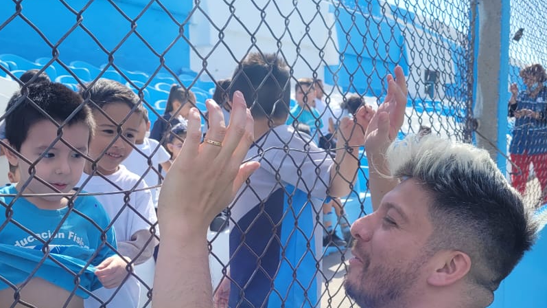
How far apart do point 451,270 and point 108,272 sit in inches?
35.7

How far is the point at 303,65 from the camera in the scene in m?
16.2

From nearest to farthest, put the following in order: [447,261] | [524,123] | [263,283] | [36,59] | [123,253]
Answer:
[447,261], [123,253], [263,283], [524,123], [36,59]

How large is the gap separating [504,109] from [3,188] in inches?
101

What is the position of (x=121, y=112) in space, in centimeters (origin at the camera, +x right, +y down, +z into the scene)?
(-58, -16, 212)

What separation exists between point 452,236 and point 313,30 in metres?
16.5

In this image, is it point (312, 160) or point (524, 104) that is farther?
point (524, 104)

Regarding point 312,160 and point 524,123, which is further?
point 524,123

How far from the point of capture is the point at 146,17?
13.2 m

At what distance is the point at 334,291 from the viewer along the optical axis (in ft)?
17.8

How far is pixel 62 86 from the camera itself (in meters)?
1.60

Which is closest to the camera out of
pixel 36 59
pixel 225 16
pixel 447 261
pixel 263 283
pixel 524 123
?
pixel 447 261

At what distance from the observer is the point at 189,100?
1459 millimetres

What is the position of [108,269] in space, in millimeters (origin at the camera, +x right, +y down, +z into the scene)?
(-463, 324, 1523)

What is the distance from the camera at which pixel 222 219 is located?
3.95 meters

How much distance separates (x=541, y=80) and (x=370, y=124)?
10.3 feet

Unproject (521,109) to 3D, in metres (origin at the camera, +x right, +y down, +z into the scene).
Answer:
(1.89, -0.33, 4.58)

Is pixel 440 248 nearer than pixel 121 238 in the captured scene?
Yes

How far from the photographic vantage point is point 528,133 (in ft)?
15.2

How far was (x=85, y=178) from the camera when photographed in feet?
6.99

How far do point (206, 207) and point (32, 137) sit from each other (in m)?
0.80

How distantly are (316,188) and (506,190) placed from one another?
0.84 m

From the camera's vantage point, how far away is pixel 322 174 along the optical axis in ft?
7.47
